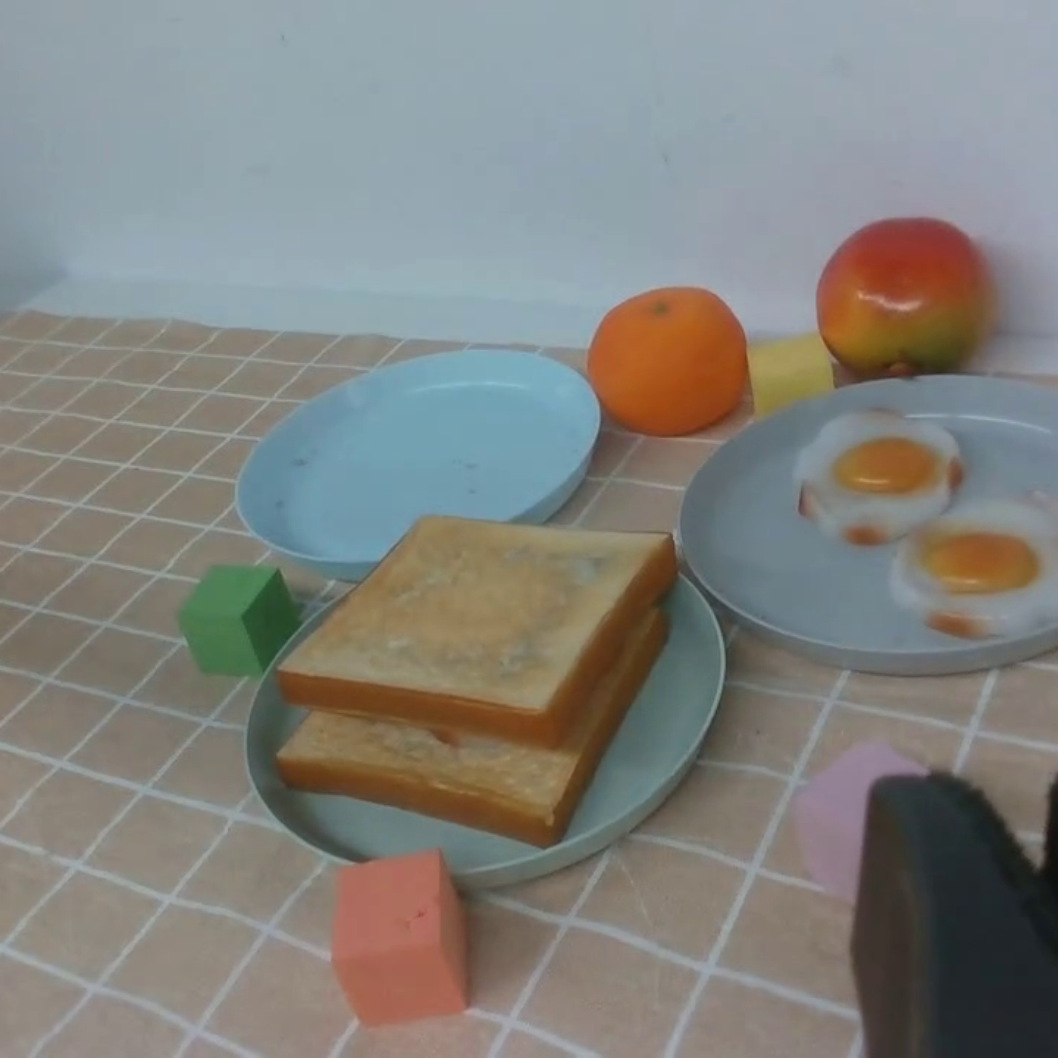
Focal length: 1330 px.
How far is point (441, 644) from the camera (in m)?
0.486
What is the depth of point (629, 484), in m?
0.626
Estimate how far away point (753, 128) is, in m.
0.662
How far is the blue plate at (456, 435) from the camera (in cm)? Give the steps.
True span ~ 18.5 cm
Edge pixels: (240, 514), (596, 402)
Span in the image = sqrt((596 - 240)**2 + (514 - 402)**2) = 373 px
Distance = focal length * true span / span in the image = 1330 * 18.5 / 373 = 66.0 cm
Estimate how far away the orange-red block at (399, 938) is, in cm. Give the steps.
True span ~ 4.2 cm
Edge pixels: (333, 949), (465, 928)
Span in the image = sqrt((465 - 333)**2 + (949 - 928)**2) = 134 px
Distance = focal length * true span / span in the image = 1330 * 4.2 / 134 = 41.7 cm
